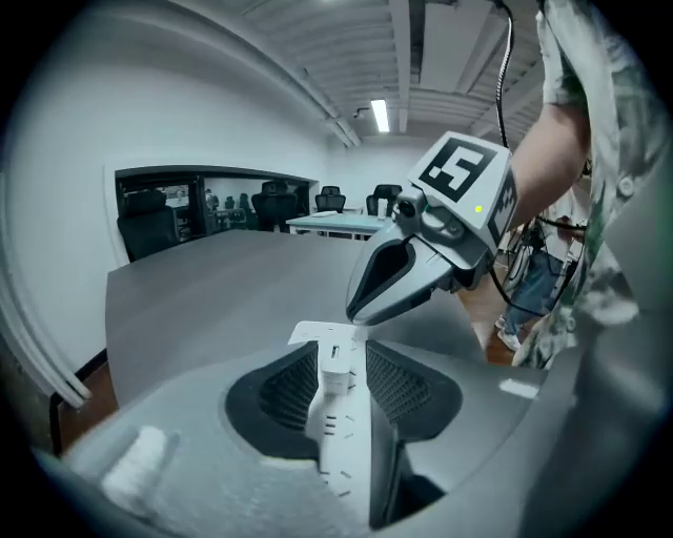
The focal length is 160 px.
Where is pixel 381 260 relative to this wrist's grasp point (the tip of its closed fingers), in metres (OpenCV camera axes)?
(0.039, -0.061, 0.053)

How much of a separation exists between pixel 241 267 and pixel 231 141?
5.888ft

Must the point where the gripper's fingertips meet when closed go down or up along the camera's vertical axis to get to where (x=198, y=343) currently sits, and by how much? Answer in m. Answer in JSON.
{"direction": "down", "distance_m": 0.052}

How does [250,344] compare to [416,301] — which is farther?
[250,344]

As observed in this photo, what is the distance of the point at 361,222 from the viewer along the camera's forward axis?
3.759 ft

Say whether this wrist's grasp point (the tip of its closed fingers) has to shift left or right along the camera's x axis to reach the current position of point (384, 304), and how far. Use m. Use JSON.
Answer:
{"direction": "right", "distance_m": 0.032}

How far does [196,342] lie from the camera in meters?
0.17

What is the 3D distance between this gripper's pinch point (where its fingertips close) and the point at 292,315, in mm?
152

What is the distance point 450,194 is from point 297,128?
3076 mm

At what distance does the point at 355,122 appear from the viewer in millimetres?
2635

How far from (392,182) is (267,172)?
2617 millimetres

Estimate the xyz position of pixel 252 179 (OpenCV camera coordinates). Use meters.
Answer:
(-1.114, -1.173, 1.805)

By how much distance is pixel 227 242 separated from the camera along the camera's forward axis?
63.8cm

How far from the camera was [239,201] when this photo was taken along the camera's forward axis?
5.652 ft

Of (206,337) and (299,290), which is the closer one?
(206,337)

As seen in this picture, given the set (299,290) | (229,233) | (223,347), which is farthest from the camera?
(229,233)

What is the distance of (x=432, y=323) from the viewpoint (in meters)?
0.22

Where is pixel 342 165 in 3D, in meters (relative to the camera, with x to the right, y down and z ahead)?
(0.128, -2.412, 3.373)

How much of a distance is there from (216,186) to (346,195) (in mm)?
2835

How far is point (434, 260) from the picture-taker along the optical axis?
0.12 metres

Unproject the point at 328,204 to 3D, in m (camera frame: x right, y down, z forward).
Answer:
(-0.125, -0.954, 2.303)

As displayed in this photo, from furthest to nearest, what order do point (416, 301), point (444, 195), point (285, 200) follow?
point (285, 200) → point (416, 301) → point (444, 195)

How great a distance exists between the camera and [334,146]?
127.03 inches

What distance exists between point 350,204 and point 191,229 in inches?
125.21

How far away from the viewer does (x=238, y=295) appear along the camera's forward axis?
27.6 centimetres

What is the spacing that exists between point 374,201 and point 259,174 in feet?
5.20

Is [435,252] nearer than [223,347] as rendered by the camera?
Yes
